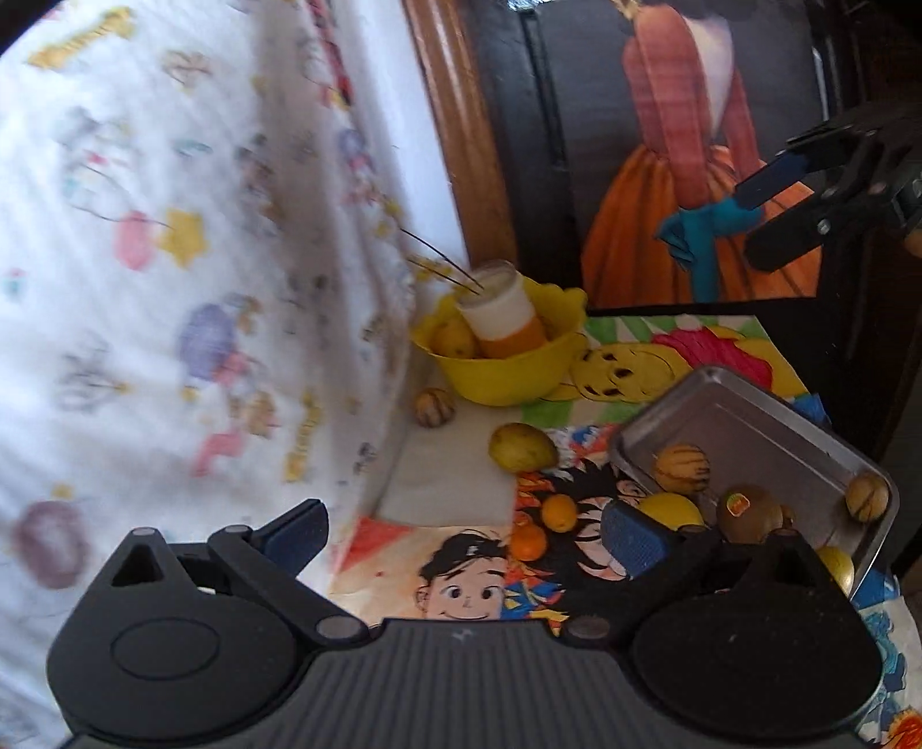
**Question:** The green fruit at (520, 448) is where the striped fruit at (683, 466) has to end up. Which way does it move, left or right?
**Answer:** Left.

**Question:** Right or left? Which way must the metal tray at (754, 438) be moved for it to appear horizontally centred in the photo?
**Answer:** Left.

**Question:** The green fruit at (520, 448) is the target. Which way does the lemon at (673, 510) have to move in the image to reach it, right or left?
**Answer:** Left.

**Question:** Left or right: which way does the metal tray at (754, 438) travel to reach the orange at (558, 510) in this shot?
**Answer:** Left.

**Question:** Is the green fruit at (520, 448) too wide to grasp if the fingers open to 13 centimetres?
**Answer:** No.

